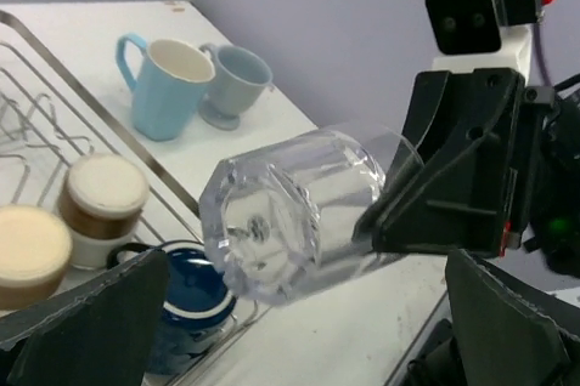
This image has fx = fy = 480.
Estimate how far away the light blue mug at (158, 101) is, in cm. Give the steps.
Actual span ≈ 12.7 cm
Edges: (153, 140), (168, 39)
Apparent span = √((168 - 153)² + (140 - 39)²) = 102 px
Distance = focal length · actual span / apparent span = 480 · 12.7 / 102 = 59.8 cm
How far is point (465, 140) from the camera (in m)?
0.236
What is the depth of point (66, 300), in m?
0.102
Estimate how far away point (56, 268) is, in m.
0.329
